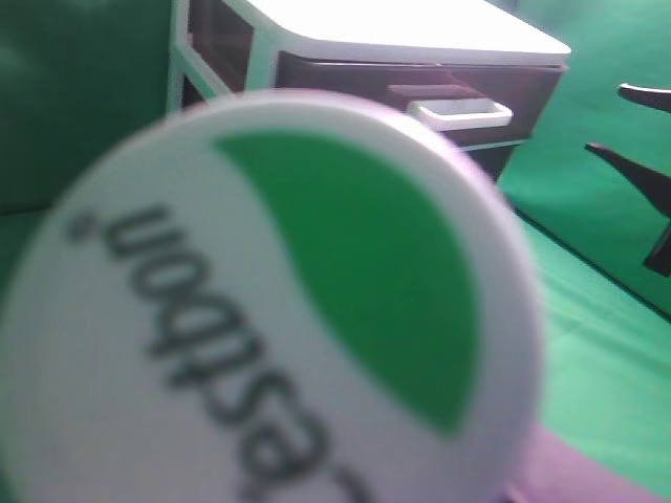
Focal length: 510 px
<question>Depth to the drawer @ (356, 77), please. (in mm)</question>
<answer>393 mm</answer>
